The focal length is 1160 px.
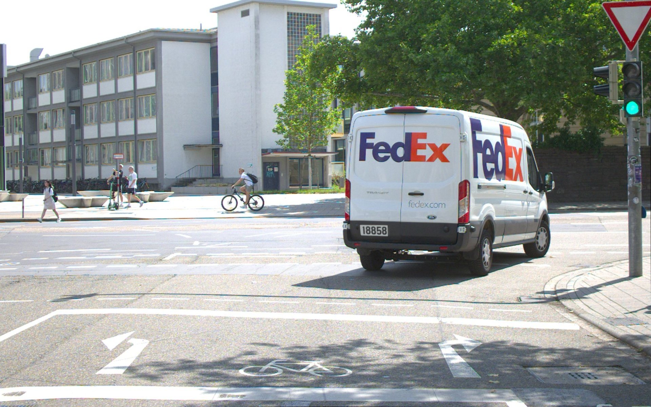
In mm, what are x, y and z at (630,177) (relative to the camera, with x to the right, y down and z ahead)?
(12956, -931, 48938)

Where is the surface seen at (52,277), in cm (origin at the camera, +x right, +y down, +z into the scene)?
(-431, 123, 1848)

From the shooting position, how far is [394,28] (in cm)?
4773

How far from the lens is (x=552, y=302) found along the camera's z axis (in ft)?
48.1

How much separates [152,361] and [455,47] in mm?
40666

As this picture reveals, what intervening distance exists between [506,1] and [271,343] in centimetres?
3618

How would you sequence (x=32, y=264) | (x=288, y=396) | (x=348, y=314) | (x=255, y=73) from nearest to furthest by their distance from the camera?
1. (x=288, y=396)
2. (x=348, y=314)
3. (x=32, y=264)
4. (x=255, y=73)

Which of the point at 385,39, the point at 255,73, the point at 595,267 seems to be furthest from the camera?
the point at 255,73

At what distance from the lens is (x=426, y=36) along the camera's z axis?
4607 centimetres

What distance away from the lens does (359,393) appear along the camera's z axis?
830 cm

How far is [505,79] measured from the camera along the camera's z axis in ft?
143

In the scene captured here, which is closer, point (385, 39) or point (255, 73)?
point (385, 39)

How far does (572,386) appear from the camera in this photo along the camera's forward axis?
883 cm

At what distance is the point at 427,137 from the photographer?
16.9 metres

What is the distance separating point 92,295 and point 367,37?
3624cm

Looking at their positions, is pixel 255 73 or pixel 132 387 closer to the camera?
pixel 132 387

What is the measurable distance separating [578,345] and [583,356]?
64 centimetres

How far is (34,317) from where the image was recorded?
1299cm

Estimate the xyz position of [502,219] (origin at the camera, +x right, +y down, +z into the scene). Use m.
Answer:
(2.78, 0.32, 18.00)

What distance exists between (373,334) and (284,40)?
68502 millimetres

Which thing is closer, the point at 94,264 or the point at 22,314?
the point at 22,314

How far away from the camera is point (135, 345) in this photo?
1055cm

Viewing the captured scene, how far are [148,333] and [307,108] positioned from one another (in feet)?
180
